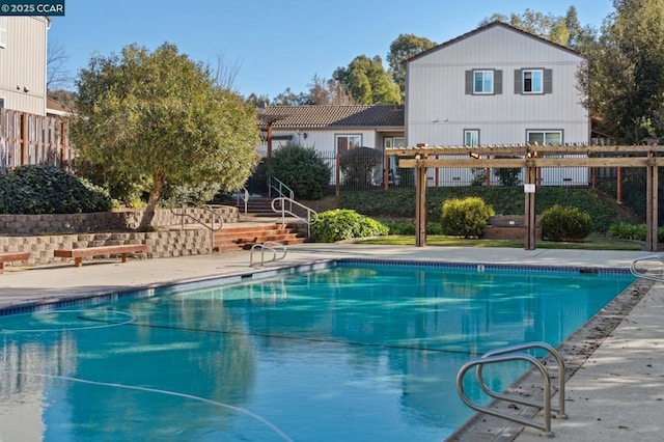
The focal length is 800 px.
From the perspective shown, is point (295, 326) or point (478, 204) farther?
point (478, 204)

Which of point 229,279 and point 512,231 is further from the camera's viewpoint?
point 512,231

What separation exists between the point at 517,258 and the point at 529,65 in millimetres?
16054

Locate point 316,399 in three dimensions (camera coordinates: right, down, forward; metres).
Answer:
(-0.14, 1.69, 7.57)

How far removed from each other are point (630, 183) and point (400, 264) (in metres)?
13.0

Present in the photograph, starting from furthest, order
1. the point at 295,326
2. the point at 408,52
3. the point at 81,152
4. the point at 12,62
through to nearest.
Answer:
the point at 408,52 → the point at 12,62 → the point at 81,152 → the point at 295,326

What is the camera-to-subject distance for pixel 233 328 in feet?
37.2

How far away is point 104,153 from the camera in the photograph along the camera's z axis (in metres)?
18.8

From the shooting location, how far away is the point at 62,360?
917 centimetres

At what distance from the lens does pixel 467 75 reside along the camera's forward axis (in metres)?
33.8

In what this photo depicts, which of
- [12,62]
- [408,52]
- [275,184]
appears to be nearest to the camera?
[12,62]

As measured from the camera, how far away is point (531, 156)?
72.4 feet

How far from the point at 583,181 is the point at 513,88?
496 centimetres

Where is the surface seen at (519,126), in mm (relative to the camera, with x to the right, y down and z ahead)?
(7814, -3961, 33469)

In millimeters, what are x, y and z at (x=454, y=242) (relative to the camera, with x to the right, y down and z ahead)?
(3743, 648, 24422)

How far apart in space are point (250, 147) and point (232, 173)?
942 mm

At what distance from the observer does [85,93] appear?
2167 cm

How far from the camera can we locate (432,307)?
1352 centimetres

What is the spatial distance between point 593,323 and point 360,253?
35.9 ft

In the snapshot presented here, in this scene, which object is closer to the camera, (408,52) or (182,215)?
(182,215)

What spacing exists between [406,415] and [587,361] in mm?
2240

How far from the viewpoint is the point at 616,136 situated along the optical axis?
29656mm

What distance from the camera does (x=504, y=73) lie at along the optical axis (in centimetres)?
3359
